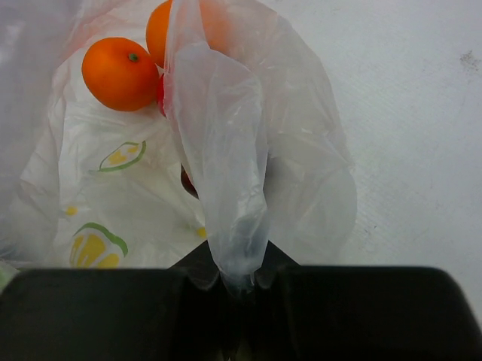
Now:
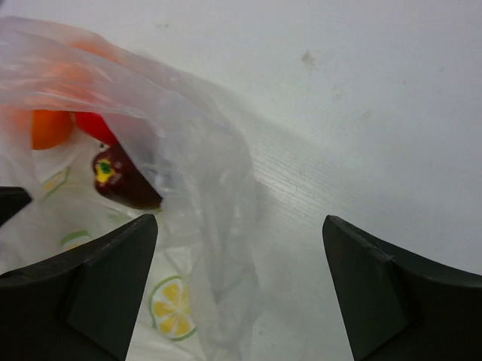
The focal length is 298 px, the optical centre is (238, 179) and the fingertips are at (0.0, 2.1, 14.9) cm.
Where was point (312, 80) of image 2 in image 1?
[470, 89]
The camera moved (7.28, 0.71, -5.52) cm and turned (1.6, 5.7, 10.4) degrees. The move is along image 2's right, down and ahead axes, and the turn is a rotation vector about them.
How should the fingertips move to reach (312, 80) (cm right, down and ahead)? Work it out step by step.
In image 1: (470, 89)
Lens distortion: small
Without the rotation = (470, 89) rotated by (-1.6, -5.7, -10.4) degrees = (407, 69)
Disparity in x = 407 - 312 = 95 px
Pixels from centre = 407 - 238 = 169 px
Depth = (focal length * move right - pixels from centre * move ahead) / disparity = (298 * 7.28 - 169 * (-5.52)) / 95 = (2169.44 - (-932.88)) / 95 = 3102.32 / 95 = 32.7 cm
Right of the camera = (x - centre x) * depth / focal length = (312 - 238) * 32.7 / 298 = 8.1 cm
Down from the camera = (y - centre y) * depth / focal length = (80 - 179) * 32.7 / 298 = -10.9 cm
From the fingertips = (right, down, depth) - fingertips = (8.1, -10.9, 32.7) - (0.0, 2.1, 14.9) = (8.1, -13.0, 17.8) cm
Is that point where the fingertips would close? no
